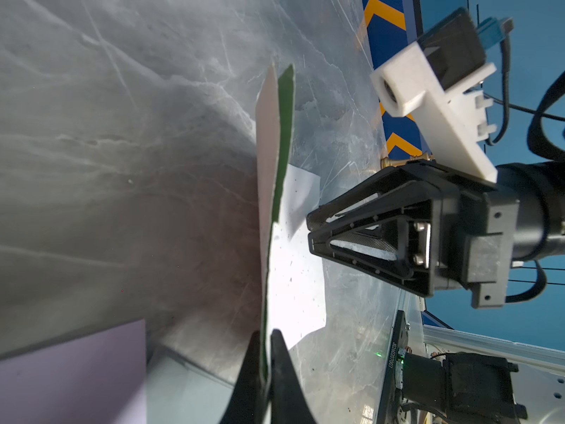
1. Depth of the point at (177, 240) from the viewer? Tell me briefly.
Roughly 10.5 cm.
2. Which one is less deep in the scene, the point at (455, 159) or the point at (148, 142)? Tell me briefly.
Looks like the point at (148, 142).
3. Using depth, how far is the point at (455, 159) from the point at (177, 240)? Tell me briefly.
About 17.2 cm, straight-line.
